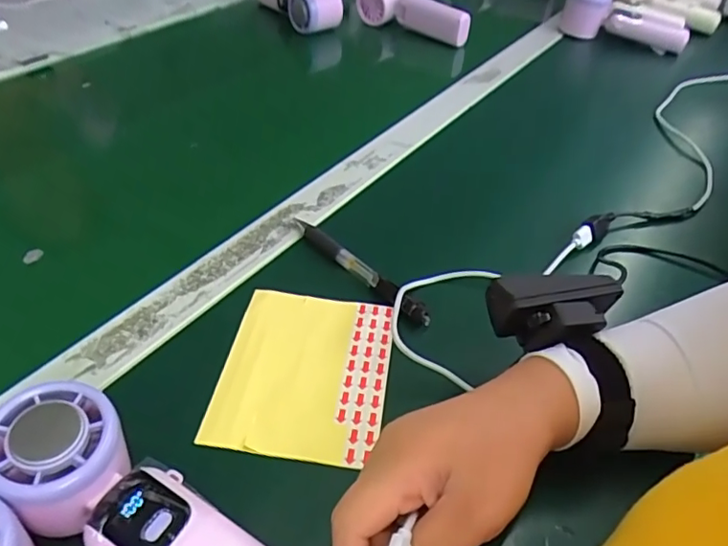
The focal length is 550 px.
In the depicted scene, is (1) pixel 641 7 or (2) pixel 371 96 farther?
(2) pixel 371 96

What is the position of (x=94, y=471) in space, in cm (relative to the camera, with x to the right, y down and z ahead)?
(-11.9, 8.8, 24.4)

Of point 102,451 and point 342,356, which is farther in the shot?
point 342,356

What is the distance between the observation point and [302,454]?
301 millimetres

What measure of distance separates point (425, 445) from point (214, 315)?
0.192 metres

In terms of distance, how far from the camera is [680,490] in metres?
0.219

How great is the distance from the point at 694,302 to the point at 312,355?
9.27 inches

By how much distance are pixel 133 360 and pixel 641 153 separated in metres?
0.891

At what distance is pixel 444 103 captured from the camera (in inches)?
24.79

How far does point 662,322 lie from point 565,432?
10.7 centimetres

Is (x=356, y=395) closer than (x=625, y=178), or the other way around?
(x=356, y=395)

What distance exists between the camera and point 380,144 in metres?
0.533

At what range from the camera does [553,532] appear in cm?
28.4

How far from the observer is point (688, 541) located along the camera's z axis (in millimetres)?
197

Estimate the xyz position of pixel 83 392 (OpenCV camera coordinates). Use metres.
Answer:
(-0.132, 0.056, 0.260)

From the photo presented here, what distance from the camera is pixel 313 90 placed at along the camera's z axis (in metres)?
0.994

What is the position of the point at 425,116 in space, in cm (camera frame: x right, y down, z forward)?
(6.7, -16.9, 59.8)

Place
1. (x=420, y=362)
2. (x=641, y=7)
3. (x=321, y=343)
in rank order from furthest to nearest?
(x=641, y=7) > (x=321, y=343) > (x=420, y=362)

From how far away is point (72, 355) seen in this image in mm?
342

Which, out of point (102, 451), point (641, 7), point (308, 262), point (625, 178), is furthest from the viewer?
point (625, 178)

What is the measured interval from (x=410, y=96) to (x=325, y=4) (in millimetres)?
236

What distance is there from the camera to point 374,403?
0.328 metres

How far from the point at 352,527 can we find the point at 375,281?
0.187 meters
